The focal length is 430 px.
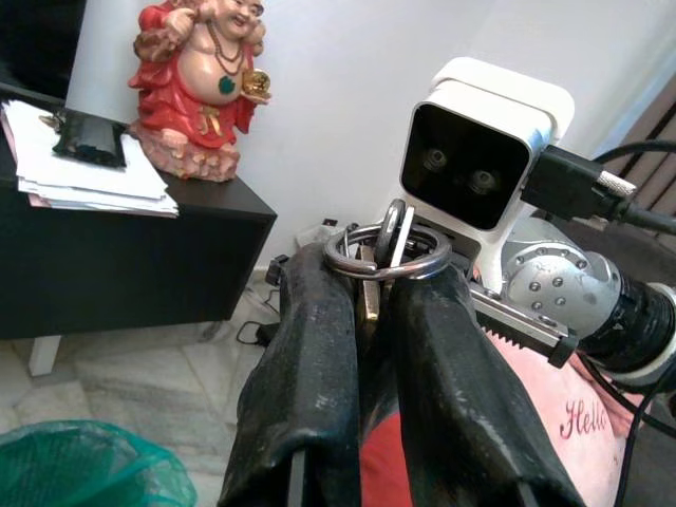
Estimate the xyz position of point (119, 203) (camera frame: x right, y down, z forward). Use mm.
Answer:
(-375, -87, 724)

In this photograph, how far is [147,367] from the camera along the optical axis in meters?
1.143

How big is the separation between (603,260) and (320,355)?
22.9 centimetres

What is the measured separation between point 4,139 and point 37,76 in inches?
6.88

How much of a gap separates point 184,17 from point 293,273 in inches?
35.16

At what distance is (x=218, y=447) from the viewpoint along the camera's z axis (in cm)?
103.5

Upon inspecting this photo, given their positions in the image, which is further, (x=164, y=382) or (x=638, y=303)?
(x=164, y=382)

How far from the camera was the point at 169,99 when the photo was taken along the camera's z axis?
0.865m

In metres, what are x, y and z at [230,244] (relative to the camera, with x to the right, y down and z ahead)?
(-0.233, -0.021, 0.911)

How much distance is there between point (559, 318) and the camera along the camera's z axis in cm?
23.4

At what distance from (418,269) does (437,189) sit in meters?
0.072

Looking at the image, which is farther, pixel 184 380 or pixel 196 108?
pixel 184 380

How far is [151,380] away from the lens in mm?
1111

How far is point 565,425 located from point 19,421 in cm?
103.1

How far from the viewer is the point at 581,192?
0.143m

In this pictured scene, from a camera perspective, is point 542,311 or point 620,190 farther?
point 542,311

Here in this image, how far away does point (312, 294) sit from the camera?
0.076m

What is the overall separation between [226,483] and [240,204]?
2.892ft

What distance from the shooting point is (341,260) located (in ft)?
0.279

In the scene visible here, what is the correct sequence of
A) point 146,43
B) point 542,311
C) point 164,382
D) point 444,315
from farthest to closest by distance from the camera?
1. point 164,382
2. point 146,43
3. point 542,311
4. point 444,315

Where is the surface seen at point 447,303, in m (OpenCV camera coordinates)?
(0.018, 0.008, 0.073)

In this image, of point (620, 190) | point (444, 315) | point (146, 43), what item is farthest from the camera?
point (146, 43)

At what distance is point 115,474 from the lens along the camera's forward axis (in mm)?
638
